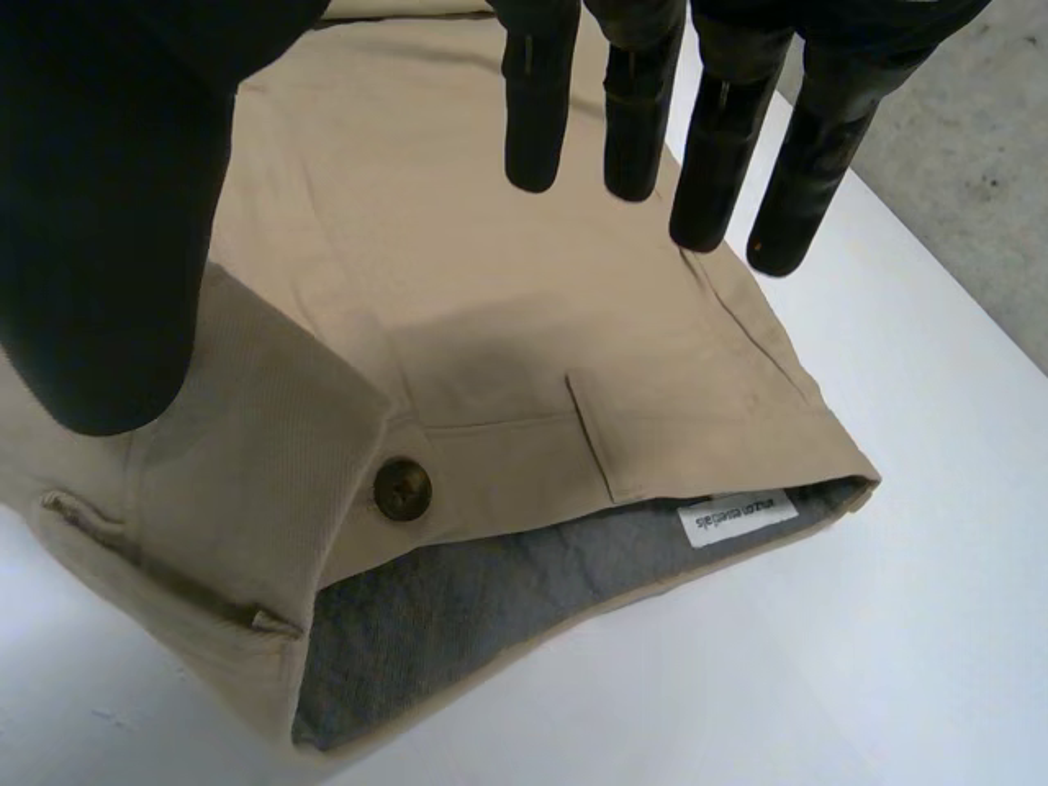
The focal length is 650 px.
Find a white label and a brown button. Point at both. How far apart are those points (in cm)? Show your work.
White label: at (737, 516), depth: about 27.5 cm
Brown button: at (405, 488), depth: about 19.5 cm
Gap in the image plane: about 13.0 cm
Depth gap = 27.5 - 19.5 = 8.0 cm
Total distance = sqrt(gap in the image plane^2 + depth gap^2) = sqrt(13.0^2 + 8.0^2) = 15.3 cm
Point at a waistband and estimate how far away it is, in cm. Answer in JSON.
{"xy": [508, 475], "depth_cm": 22.5}
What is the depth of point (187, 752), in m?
0.15
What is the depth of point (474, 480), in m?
0.22
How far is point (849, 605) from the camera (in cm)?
28.2
